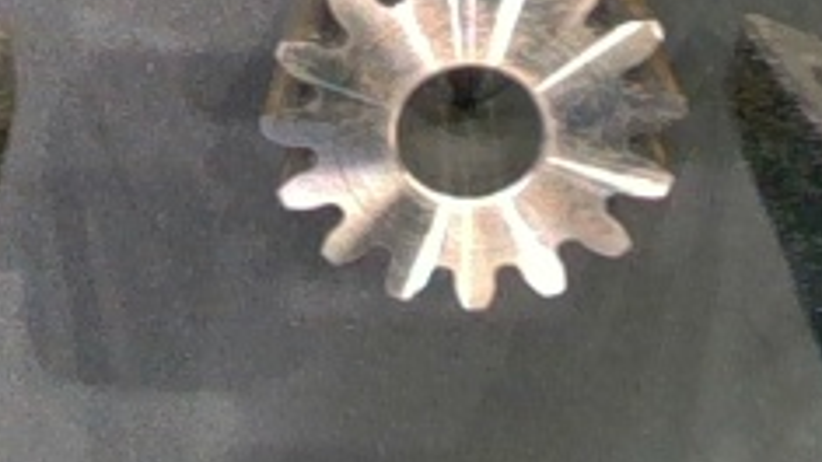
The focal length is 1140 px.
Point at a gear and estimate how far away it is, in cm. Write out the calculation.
Position in the image: (473, 117)
Edges: (297, 150), (665, 65)
Size in the image = sqrt((665 - 297)^2 + (150 - 65)^2) = 378 px
Physical size ≈ 3.7 cm
Distance = focal length * physical size / size in the image = 1140 * 3.7 / 378 = 11.2 cm
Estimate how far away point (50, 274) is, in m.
0.160
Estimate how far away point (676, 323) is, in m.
0.152
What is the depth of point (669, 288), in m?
0.149
